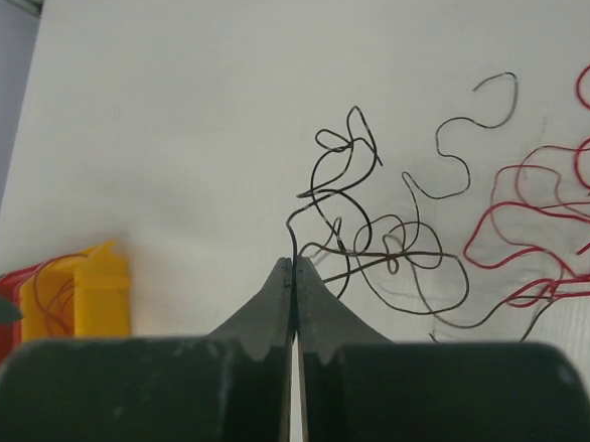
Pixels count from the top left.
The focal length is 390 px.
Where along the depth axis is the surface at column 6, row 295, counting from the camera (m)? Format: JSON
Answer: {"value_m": 0.562}
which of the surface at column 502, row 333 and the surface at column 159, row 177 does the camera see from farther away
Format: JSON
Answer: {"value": "surface at column 159, row 177"}
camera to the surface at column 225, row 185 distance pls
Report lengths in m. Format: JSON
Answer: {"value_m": 0.470}
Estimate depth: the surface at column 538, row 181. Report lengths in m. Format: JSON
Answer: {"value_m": 0.321}
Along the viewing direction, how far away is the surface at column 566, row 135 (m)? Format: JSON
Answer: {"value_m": 0.316}
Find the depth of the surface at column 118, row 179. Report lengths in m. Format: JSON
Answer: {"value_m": 0.561}
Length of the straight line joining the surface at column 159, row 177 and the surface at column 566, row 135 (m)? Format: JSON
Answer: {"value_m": 0.453}
